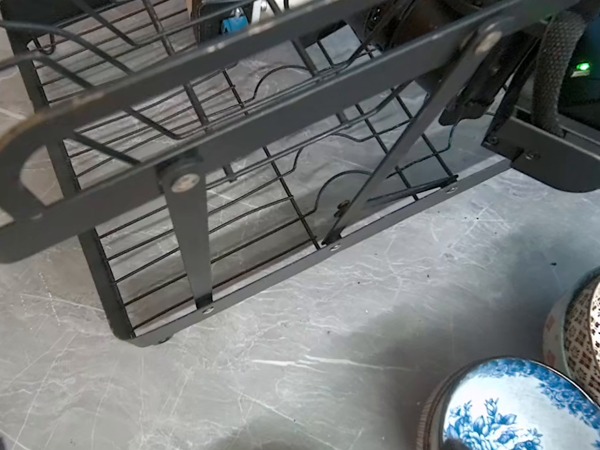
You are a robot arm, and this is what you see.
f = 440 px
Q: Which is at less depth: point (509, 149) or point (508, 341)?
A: Point (509, 149).
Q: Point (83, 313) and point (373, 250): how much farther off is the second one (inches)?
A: Around 2.3 in.
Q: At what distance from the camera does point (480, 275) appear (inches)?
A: Around 15.2 in.
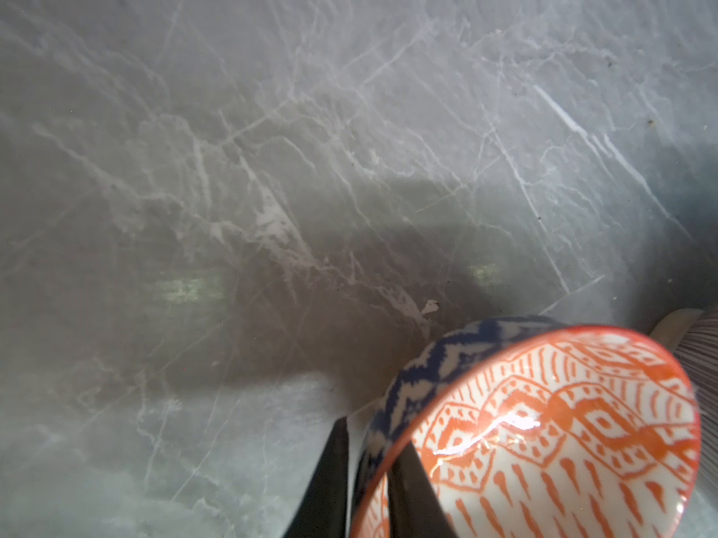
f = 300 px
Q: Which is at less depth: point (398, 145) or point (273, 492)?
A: Point (398, 145).
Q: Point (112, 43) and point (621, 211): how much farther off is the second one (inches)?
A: Around 1.9 in.
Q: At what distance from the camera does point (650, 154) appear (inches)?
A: Around 5.2 in.
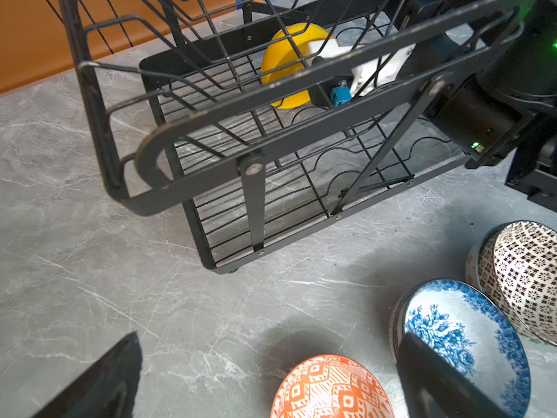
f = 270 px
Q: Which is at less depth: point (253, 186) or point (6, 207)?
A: Point (253, 186).
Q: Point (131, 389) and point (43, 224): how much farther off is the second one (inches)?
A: Around 10.1 in.
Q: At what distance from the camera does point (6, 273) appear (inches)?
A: Around 12.8 in.
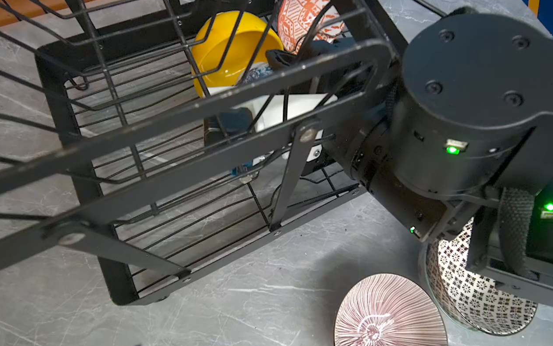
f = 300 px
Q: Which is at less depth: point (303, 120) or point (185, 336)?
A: Point (303, 120).
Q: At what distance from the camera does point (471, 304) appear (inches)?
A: Around 12.2 in.
